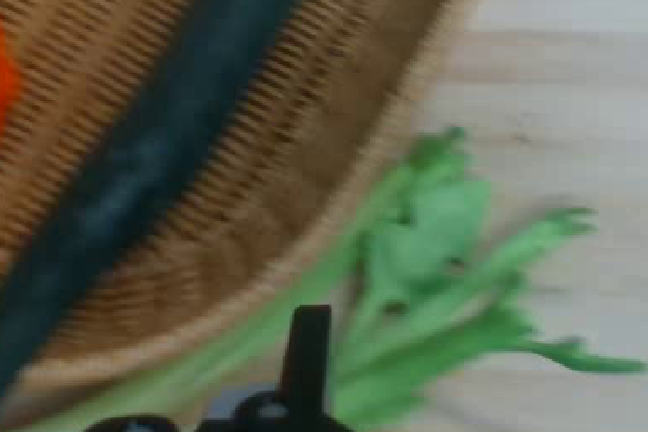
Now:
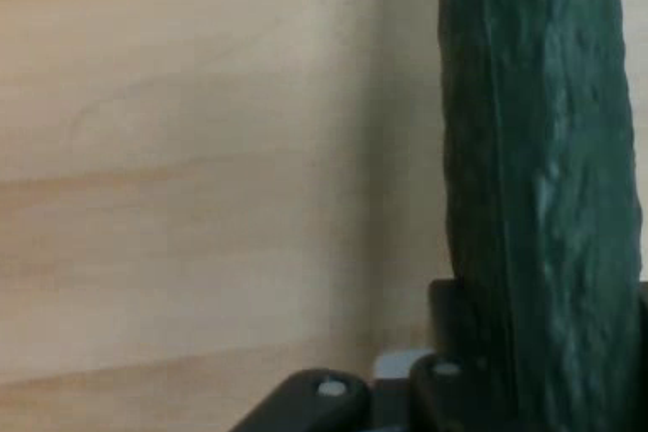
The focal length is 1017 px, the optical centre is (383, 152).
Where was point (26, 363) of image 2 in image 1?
[512, 22]
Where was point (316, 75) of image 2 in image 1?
out of view
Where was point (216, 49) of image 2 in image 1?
out of view
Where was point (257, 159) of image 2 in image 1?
out of view
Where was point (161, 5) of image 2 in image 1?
out of view
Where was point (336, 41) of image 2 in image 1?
out of view
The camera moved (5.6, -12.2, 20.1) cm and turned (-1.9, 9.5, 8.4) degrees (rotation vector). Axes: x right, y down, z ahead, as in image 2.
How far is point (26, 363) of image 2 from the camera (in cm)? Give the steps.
Same point in image 1: (512, 22)
Lens distortion: small
Without the rotation = (512, 22) rotated by (1.9, -9.5, -8.4) degrees = (321, -17)
Disparity in y = -17 − 363 = -380 px
Pixels from centre = -17 − 152 = -169 px
Depth = (focal length × move down − pixels from centre × move ahead) / disparity = (1017 × (-12.2) − (-169) × 20.1) / (-380) = (-12407.4 − (-3396.9)) / (-380) = -9010.5 / (-380) = 23.7 cm
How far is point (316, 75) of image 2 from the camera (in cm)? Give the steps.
Same point in image 1: out of view, so can't triangulate
Depth ≈ 26.5 cm
